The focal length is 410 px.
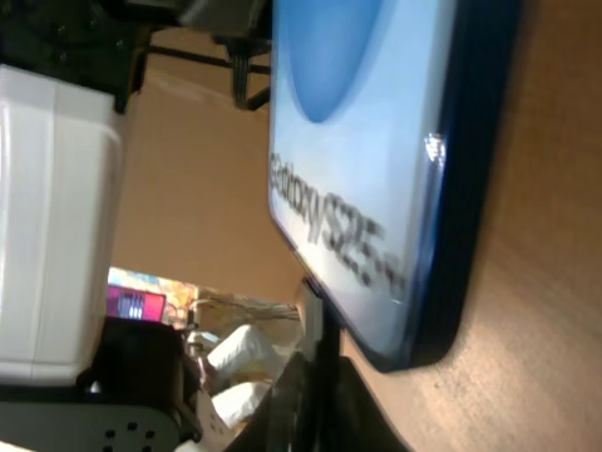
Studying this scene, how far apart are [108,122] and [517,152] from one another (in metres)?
0.393

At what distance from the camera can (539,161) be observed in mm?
392

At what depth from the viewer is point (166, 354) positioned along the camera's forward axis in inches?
12.31

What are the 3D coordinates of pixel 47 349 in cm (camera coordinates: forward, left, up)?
(25.4, 15.3, -7.5)

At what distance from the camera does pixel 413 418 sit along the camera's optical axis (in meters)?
0.480

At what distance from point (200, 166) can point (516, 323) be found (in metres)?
0.592

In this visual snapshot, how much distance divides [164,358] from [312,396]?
259 millimetres

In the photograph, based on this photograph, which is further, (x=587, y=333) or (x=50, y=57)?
(x=587, y=333)

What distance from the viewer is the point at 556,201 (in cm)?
36.5

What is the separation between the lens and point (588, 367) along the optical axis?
30.4 cm

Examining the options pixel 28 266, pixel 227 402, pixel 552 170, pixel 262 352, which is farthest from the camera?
pixel 262 352

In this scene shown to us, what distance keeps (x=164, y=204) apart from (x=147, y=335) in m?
0.497

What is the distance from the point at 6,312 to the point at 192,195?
1.814ft

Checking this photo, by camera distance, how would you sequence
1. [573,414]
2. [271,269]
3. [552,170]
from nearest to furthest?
[573,414] → [552,170] → [271,269]

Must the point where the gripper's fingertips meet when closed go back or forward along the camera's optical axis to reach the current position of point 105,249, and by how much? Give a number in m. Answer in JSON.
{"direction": "forward", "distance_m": 0.155}

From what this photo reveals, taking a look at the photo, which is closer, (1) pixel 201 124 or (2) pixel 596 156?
(2) pixel 596 156

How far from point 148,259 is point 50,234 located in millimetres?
597

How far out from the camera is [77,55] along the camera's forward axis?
0.662 ft

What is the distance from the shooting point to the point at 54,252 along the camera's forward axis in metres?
0.236

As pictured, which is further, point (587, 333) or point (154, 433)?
point (587, 333)

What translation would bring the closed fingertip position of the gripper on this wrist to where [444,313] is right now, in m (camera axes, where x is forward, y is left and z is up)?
(-0.046, -0.012, 0.024)

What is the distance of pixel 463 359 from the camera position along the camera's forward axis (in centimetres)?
42.6

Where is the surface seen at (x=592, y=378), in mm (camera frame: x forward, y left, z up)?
(299, -225, -118)

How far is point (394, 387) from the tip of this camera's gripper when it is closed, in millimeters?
483

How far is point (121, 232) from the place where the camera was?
2.542ft

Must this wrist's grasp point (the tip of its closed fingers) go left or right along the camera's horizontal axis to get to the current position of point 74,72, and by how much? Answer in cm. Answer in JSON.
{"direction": "left", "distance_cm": 11.6}

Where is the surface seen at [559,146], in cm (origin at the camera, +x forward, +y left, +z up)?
(37.5, -25.0, 7.7)
